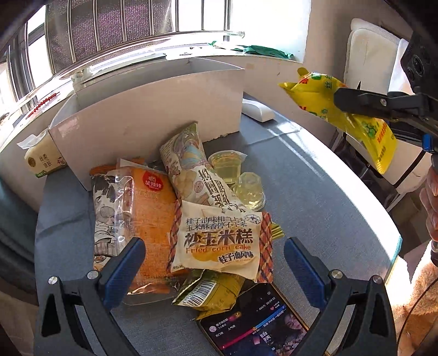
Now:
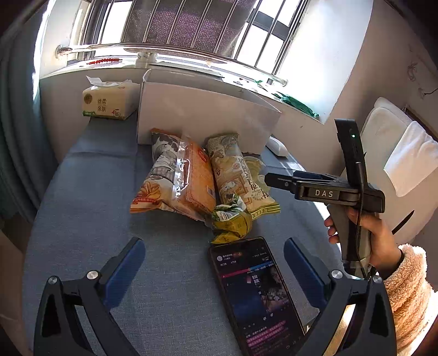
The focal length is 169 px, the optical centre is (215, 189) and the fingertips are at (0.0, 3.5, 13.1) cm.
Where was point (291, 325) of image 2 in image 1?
out of view
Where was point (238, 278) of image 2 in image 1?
[242, 343]
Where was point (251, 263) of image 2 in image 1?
[257, 320]
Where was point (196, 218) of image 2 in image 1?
[161, 299]
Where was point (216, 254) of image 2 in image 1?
[208, 325]
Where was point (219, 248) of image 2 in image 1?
[208, 317]
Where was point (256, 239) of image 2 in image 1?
[257, 285]
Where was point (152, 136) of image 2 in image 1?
[92, 181]
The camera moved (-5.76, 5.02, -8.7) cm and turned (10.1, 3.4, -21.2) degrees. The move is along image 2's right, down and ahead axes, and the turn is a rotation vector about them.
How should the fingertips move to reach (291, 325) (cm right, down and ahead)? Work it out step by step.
In image 1: out of view, so can't triangulate
Depth by eye ≈ 12.8 cm
Right of the camera ≈ 8.5 cm
Down from the camera ≈ 15.2 cm
Offset = (right, down, depth) - fingertips = (8.5, 15.2, 12.8) - (0.0, 3.5, 13.1) = (8.5, 11.7, -0.3) cm
Between the fingers? no
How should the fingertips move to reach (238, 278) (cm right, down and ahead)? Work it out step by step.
In image 1: (242, 343)
Lens distortion: too large to triangulate
Depth by eye ≈ 15.9 cm
Right of the camera ≈ 2.4 cm
Down from the camera ≈ 9.3 cm
Offset = (right, down, depth) - fingertips = (2.4, 9.3, 15.9) - (0.0, 3.5, 13.1) = (2.4, 5.8, 2.8) cm
Between the fingers? no
